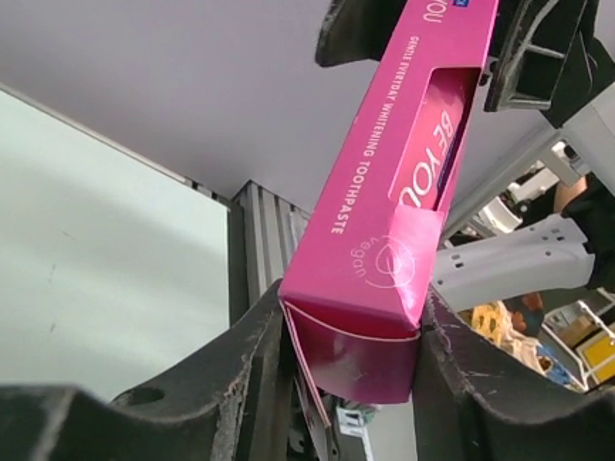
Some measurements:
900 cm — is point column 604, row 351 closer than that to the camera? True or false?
True.
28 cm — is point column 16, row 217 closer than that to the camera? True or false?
False.
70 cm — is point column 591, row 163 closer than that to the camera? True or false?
True.
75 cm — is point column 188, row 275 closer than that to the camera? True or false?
True.
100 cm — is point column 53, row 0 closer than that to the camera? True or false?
True.
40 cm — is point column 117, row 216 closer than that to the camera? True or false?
False.
